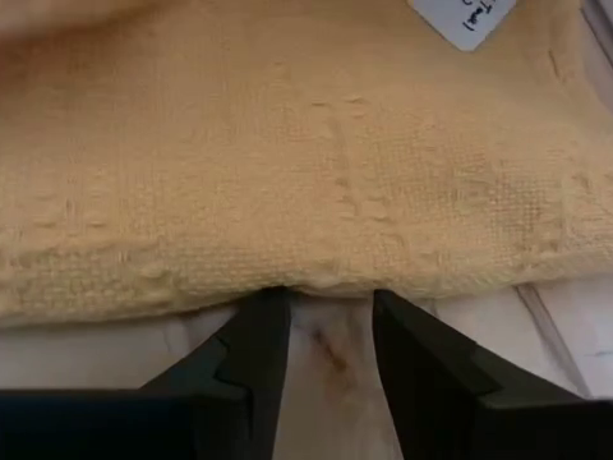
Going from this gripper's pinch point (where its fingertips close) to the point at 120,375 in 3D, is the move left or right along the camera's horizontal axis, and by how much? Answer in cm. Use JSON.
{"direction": "left", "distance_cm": 4.7}

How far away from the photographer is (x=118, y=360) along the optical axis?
8.8cm

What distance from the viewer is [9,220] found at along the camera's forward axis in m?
0.080

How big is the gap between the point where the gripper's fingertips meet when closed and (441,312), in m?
0.033

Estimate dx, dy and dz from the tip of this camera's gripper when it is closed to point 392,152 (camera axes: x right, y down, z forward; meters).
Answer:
(0.017, -0.041, 0.006)

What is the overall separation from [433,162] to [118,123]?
8.4 cm

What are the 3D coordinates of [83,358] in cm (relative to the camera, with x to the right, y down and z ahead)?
(-4.8, 2.7, 8.6)

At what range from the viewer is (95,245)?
83 mm

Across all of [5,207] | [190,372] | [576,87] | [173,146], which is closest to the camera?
[190,372]

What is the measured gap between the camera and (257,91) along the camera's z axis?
0.116 m

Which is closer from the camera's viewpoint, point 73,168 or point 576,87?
point 73,168

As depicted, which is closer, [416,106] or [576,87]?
[416,106]

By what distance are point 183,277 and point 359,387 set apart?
0.051m

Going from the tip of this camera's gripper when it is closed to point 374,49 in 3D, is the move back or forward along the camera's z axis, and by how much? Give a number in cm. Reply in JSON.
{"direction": "forward", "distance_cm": 2.3}

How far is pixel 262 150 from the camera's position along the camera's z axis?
0.356ft

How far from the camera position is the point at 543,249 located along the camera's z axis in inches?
4.62

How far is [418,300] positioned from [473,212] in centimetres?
2.9

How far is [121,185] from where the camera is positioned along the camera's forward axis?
0.300 ft

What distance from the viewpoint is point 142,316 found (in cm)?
9.1

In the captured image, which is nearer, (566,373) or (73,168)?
(73,168)

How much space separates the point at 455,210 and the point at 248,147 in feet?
0.192

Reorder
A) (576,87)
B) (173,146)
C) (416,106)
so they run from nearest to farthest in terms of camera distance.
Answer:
(173,146)
(416,106)
(576,87)

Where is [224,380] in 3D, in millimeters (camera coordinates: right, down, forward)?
(-12, 22, 59)

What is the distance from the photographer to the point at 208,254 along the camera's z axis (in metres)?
0.090

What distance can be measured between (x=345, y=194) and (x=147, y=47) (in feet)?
0.222

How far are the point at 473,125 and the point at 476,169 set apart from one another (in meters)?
0.015

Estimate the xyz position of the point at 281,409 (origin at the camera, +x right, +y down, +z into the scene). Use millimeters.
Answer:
(-6, 41, 94)
